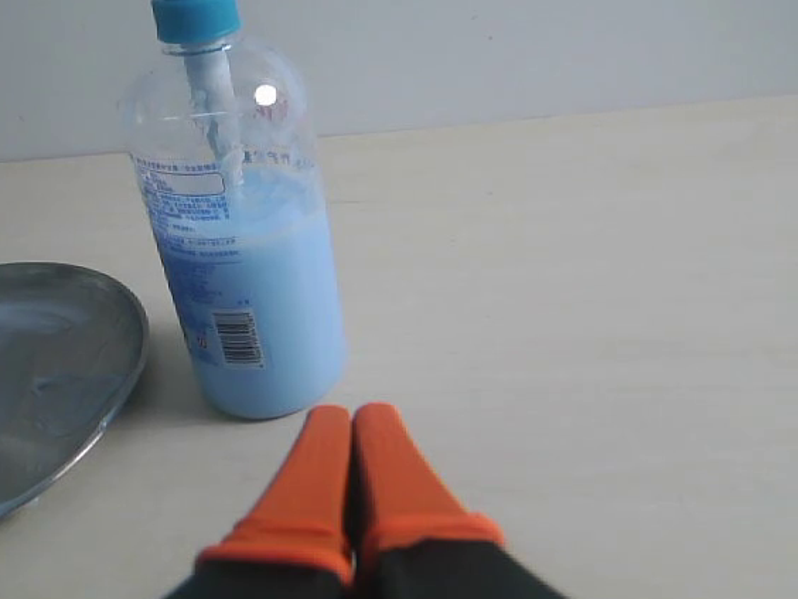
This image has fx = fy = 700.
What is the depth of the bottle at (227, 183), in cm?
31.8
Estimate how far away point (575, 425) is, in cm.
34.8
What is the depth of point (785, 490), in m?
0.306
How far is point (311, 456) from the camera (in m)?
0.097
